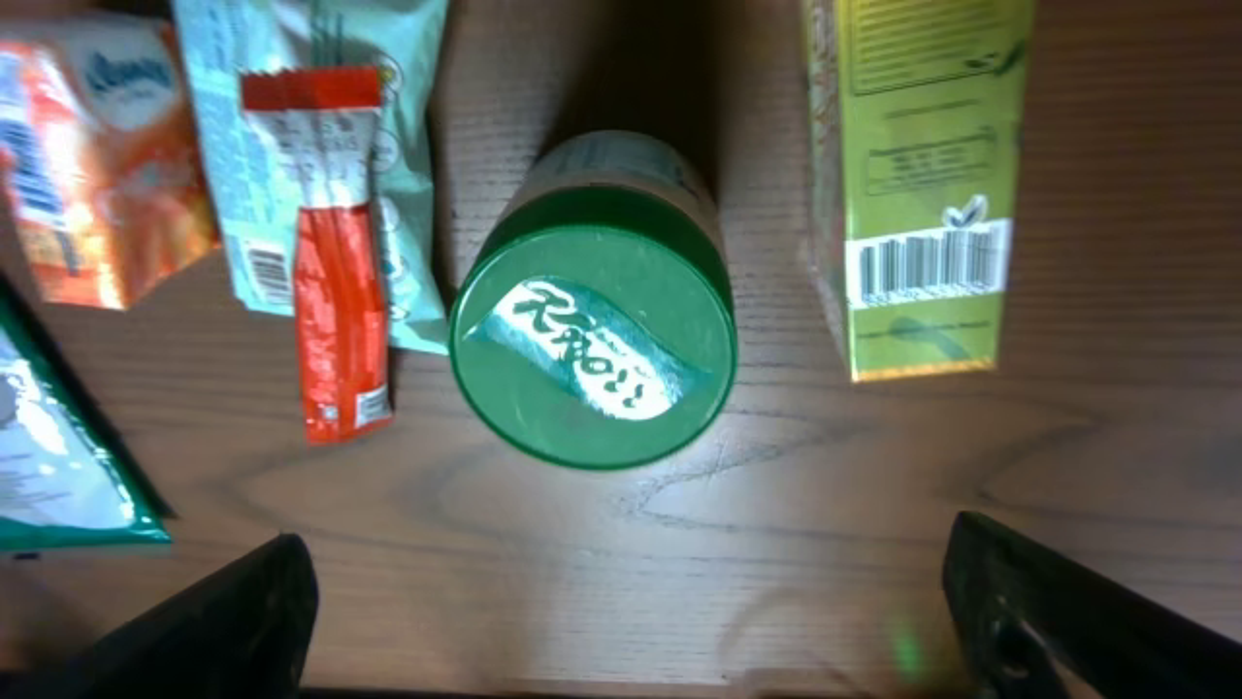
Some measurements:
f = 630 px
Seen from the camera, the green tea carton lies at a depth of 13 centimeters.
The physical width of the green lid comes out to 6 centimeters.
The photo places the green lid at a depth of 14 centimeters.
